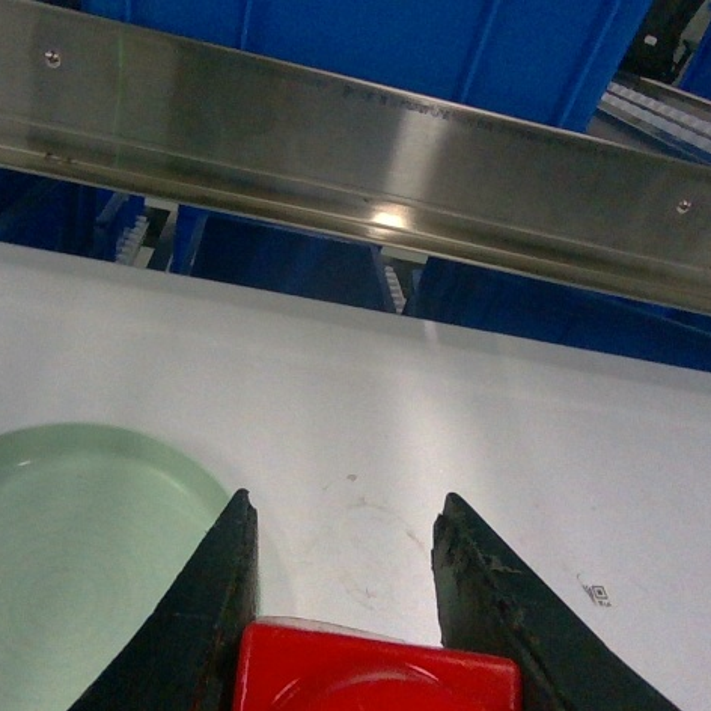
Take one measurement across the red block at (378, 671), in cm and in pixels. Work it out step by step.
True span ~ 3.2 cm
Endpoints: (238, 671), (518, 671)
Apparent span = 518 - 238 = 280 px
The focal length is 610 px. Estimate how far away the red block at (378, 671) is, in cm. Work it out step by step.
Depth = focal length * true span / apparent span = 610 * 3.2 / 280 = 7.0 cm
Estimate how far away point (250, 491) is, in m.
0.346
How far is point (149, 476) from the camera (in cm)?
33.2
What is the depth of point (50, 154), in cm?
37.8
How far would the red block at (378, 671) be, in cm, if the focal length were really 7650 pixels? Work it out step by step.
Depth = focal length * true span / apparent span = 7650 * 3.2 / 280 = 87.4 cm
